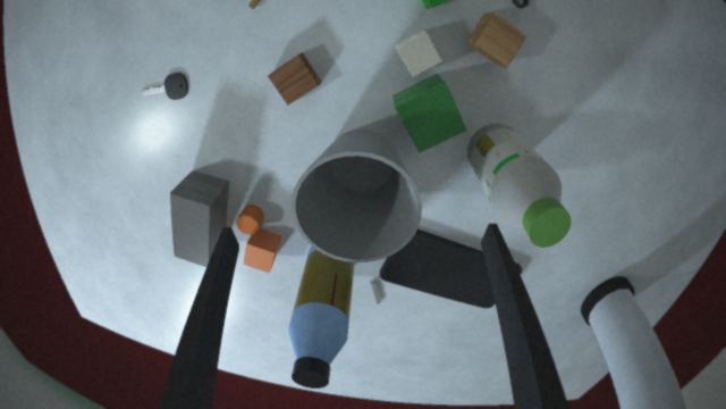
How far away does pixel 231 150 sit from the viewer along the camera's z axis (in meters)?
0.301

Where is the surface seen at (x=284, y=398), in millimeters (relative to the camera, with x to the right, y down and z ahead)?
(-528, 1296, 1934)

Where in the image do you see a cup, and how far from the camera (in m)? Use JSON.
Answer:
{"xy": [357, 200], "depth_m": 0.304}

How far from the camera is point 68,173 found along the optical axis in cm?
32.1

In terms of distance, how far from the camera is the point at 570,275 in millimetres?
368

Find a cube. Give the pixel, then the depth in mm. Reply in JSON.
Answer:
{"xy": [429, 113], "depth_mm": 234}

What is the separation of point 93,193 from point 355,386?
50.6cm

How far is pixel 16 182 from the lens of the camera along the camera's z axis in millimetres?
1143

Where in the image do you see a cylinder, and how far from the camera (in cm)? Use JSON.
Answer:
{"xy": [250, 219], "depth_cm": 31.6}

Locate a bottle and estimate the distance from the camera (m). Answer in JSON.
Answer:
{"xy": [518, 184], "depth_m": 0.201}

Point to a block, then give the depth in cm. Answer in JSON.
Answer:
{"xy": [295, 78], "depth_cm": 24.9}

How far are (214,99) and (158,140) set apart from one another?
0.279ft

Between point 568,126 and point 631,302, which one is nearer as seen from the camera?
point 568,126

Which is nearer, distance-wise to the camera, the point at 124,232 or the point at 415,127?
the point at 415,127

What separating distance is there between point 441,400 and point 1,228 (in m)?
2.845

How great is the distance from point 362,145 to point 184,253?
224mm

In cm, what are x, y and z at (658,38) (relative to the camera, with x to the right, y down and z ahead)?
(29.5, -16.6, 21.0)

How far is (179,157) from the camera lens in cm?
30.6

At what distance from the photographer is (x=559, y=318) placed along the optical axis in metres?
0.413

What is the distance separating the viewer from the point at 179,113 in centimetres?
28.1

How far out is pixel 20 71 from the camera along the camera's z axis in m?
0.243
